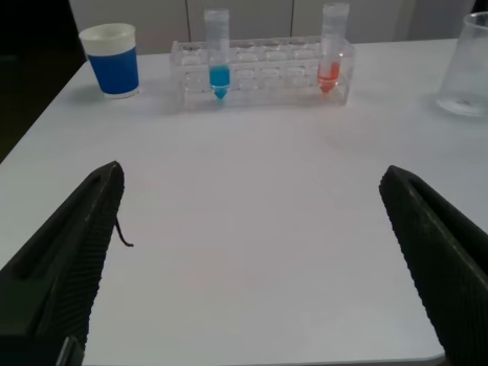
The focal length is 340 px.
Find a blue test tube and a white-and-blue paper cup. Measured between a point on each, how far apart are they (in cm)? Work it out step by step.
Blue test tube: pixel (216, 15), depth ≈ 41.4 cm
White-and-blue paper cup: pixel (108, 40), depth ≈ 45.2 cm
Difference across the image ≈ 14.6 cm
Depth difference = 45.2 − 41.4 = 3.8 cm
Total distance = √(difference across the image² + depth difference²) = √(14.6² + 3.8²) = 15.1 cm
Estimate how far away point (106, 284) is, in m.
0.264
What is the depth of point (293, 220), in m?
0.308
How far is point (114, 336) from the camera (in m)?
0.233
